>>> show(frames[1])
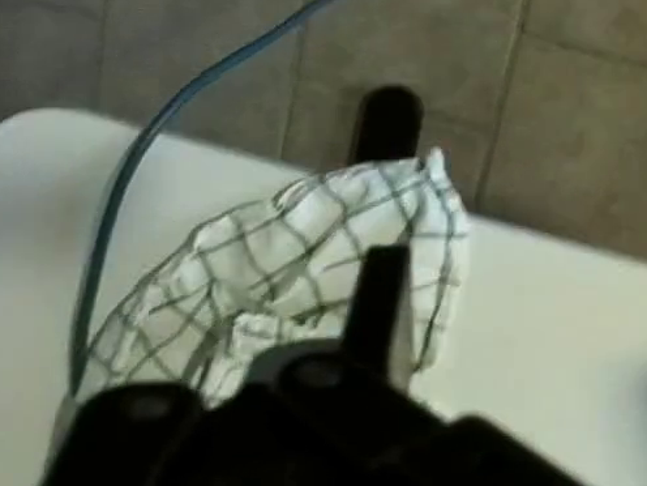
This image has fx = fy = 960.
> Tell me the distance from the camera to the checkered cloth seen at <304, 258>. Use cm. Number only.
65.1
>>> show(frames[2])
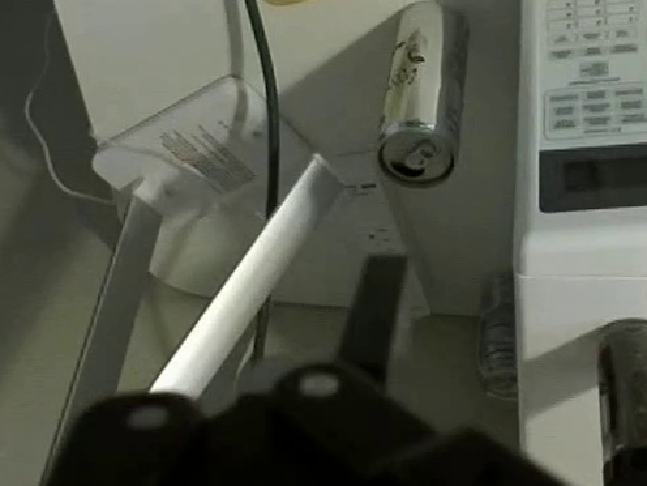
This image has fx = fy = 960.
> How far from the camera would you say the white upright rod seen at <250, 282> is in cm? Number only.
67.9
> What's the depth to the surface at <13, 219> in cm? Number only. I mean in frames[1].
72.9
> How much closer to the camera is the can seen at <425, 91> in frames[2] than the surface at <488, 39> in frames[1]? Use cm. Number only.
66.3
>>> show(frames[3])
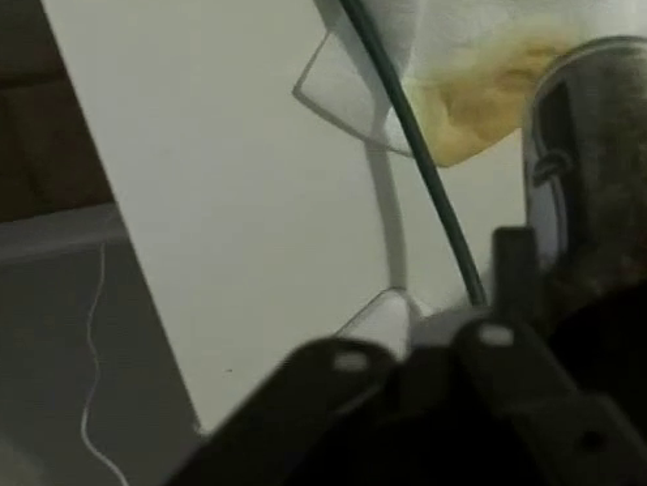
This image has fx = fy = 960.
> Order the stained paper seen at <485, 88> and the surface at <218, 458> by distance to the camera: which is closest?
surface at <218, 458>
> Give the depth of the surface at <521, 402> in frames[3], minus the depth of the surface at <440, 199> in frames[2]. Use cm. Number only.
-77.4
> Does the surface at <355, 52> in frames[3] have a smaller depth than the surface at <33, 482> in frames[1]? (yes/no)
yes
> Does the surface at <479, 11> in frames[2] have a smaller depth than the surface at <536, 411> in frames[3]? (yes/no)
no
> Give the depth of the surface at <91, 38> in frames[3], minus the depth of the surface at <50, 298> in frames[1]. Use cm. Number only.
-25.2
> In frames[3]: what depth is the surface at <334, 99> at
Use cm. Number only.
49.2
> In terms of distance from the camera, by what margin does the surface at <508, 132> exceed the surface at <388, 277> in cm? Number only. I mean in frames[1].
119.9
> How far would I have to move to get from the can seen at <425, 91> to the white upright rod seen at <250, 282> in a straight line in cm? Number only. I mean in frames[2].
17.8
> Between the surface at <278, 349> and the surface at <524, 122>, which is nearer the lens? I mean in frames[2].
surface at <524, 122>
